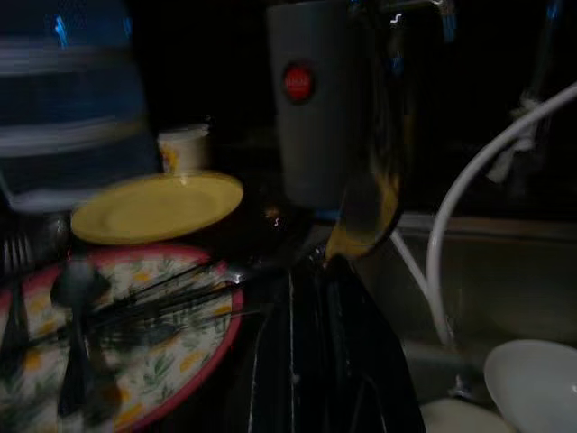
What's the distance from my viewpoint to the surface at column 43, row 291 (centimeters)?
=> about 30.9 centimeters
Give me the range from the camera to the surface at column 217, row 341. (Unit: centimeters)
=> about 24.3 centimeters
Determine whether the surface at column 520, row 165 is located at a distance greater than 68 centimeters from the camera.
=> no
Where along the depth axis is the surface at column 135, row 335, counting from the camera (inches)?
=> about 10.2 inches
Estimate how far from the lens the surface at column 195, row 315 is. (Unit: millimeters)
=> about 277 millimeters
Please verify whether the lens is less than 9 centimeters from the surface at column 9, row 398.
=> no
